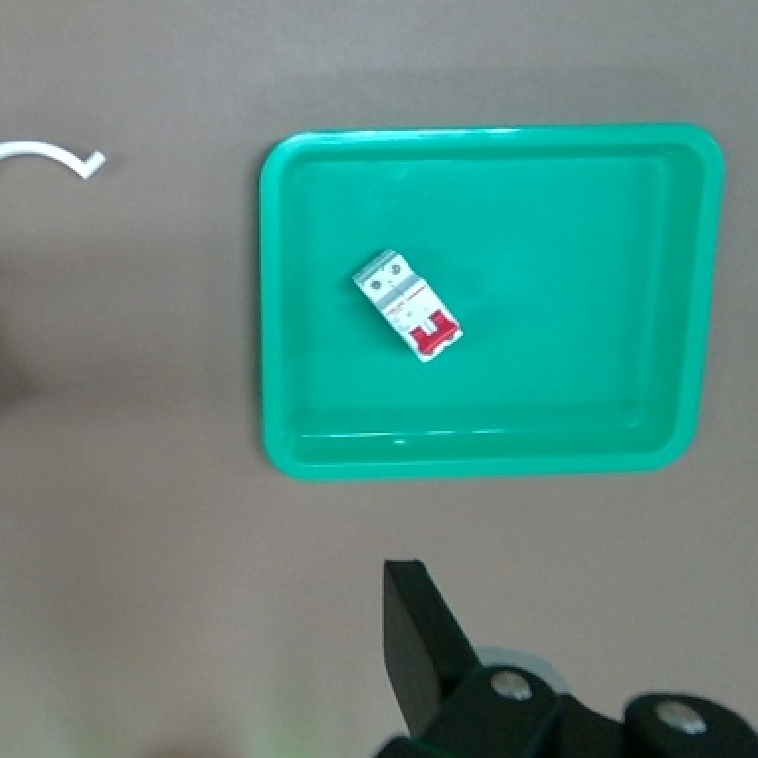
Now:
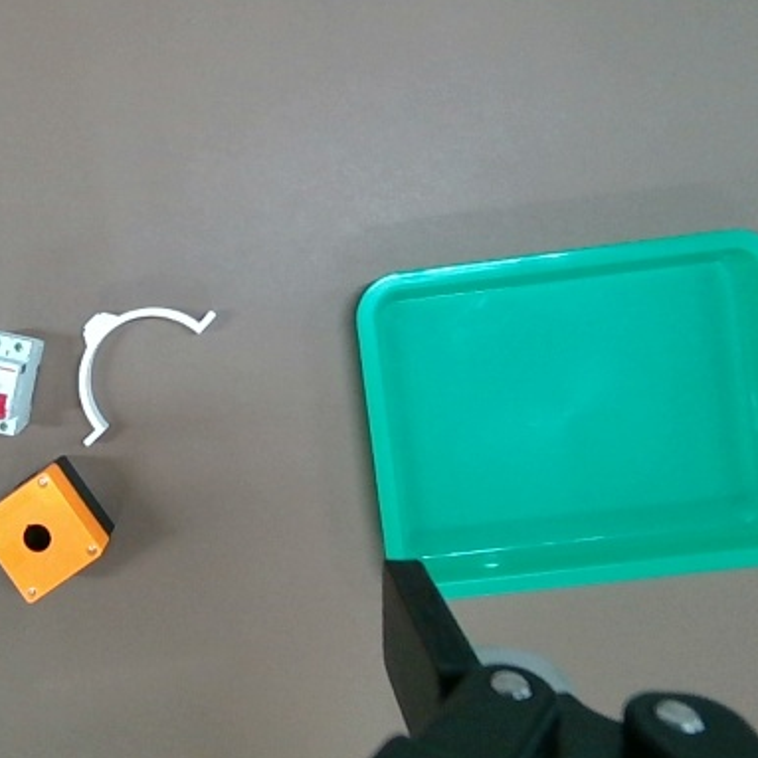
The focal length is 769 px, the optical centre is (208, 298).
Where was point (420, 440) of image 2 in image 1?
[315, 317]
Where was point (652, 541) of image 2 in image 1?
[535, 439]
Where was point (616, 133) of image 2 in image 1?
out of view
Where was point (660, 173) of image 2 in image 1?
[617, 49]
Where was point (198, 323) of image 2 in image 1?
[85, 165]
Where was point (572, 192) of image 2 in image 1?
[519, 61]
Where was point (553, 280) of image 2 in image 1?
[481, 157]
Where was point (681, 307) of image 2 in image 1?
[611, 203]
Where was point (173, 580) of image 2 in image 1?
[39, 439]
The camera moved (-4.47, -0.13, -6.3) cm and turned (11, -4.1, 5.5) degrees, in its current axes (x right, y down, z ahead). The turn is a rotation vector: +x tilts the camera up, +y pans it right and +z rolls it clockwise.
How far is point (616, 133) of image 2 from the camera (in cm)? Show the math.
In image 1: out of view, so can't triangulate
Depth: about 61.7 cm
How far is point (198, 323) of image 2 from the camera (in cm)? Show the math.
In image 1: (85, 165)
Lens distortion: small
Corrected for the turn = (85, 165) rotated by (-11, 4.1, -5.5) degrees = (137, 324)
Parallax in x = 137 - 198 = -61 px
Pixels from centre = 137 - 208 = -71 px
Depth = (focal length * move right - pixels from centre * move ahead) / parallax = (769 * (-4.47) - (-71) * (-6.3)) / (-61) = (-3437.43 - 447.3) / (-61) = -3884.73 / (-61) = 63.7 cm
